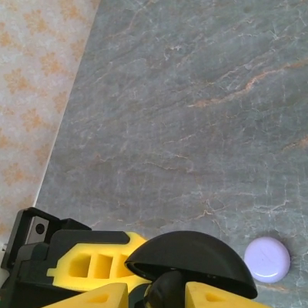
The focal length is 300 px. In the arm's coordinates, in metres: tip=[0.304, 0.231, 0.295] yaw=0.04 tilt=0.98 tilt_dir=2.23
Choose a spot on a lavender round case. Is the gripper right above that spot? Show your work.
Lavender round case: at (266, 258)
Spot straight below the gripper: (157, 295)
Error right in the picture ≈ -0.061 m, ignoring height (the point only appears right of the landing spot because of the viewpoint)
Error up in the picture ≈ 0.021 m
Picture right, in the arm's axes = (cos(yaw), sin(yaw)) = (cos(0.04), sin(0.04)) = (0.999, 0.040)
Picture up, in the arm's axes = (-sin(yaw), cos(yaw)) = (-0.040, 0.999)
Move = error right * picture right + error up * picture up = -0.061 * (0.999, 0.040) + 0.021 * (-0.040, 0.999) = (-0.062, 0.019) m
New position = tip + move = (0.304, 0.231) + (-0.062, 0.019) = (0.242, 0.250) m
Distance to move = sqrt((-0.062)^2 + 0.019^2) = 0.065 m
Lined up (within 0.02 m)? 0.065 >= 0.02, so no
